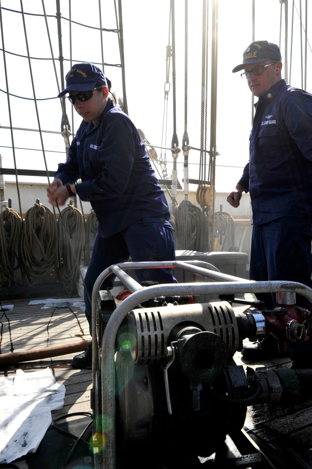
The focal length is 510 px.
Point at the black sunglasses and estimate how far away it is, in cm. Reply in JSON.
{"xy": [82, 95], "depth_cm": 240.2}
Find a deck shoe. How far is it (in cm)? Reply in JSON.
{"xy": [264, 349], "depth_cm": 258.5}
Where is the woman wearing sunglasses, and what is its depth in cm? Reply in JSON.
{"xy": [112, 187], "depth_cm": 239.0}
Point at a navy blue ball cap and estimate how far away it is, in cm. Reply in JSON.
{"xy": [83, 78], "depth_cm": 238.5}
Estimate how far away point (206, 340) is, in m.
1.46
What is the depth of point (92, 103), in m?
2.44
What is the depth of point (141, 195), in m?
2.48
